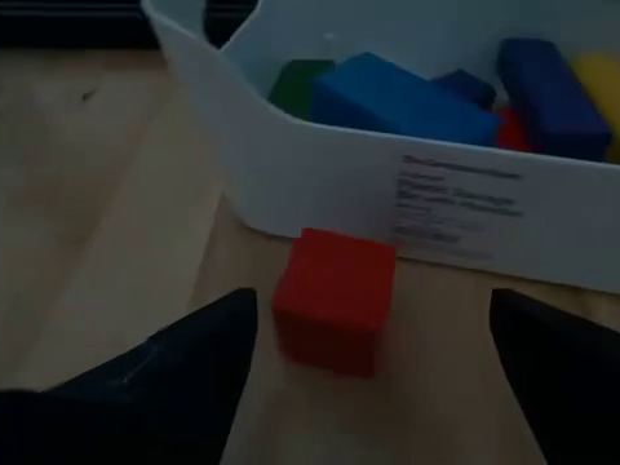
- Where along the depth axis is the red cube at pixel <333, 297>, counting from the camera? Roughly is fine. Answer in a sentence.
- It's roughly 112 mm from the lens.
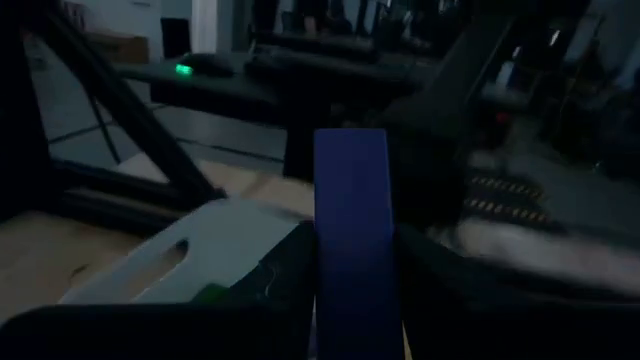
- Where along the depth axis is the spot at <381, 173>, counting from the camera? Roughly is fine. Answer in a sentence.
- It's roughly 102 mm from the lens.
